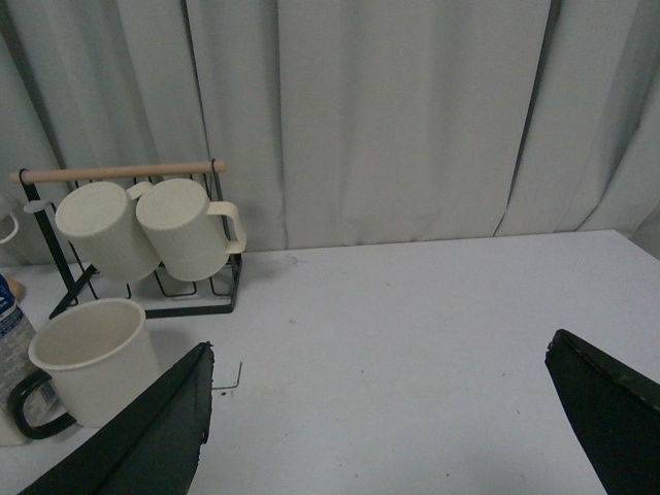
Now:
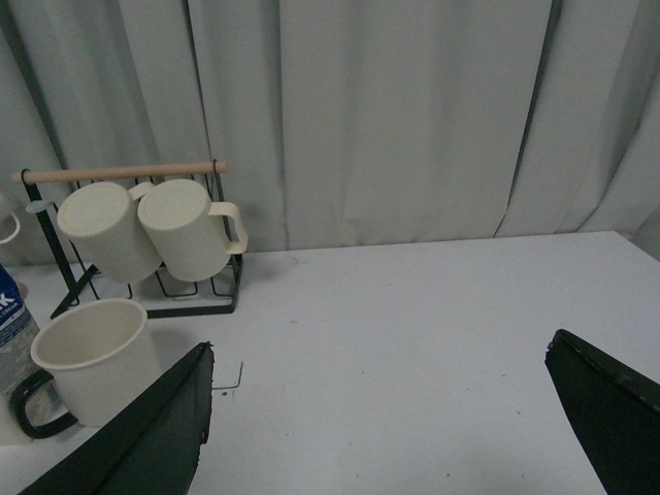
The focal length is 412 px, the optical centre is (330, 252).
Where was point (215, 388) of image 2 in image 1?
[214, 388]
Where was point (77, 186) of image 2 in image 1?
[76, 185]
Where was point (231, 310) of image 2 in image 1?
[230, 310]
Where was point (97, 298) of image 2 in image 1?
[96, 298]
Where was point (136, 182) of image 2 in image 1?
[135, 181]
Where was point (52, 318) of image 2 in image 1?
[50, 318]
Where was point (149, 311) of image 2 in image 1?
[147, 311]
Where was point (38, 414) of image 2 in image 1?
[36, 414]
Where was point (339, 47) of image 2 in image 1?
[338, 46]
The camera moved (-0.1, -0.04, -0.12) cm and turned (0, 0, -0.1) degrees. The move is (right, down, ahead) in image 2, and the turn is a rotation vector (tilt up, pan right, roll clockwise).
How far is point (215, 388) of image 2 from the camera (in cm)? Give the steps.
Same point in image 1: (214, 388)
Lens distortion: small
Corrected for the turn = (214, 388) rotated by (0, 0, 0.1) degrees = (214, 388)
Parallax in x = 214 − 215 = -1 px, too small to triangulate
Estimated depth ≈ 41.6 cm
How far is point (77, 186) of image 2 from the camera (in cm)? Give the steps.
Same point in image 1: (76, 185)
Lens distortion: small
Corrected for the turn = (76, 185) rotated by (0, 0, 0.1) degrees = (76, 185)
Parallax in x = 76 − 77 = -1 px, too small to triangulate
Estimated depth ≈ 49.8 cm
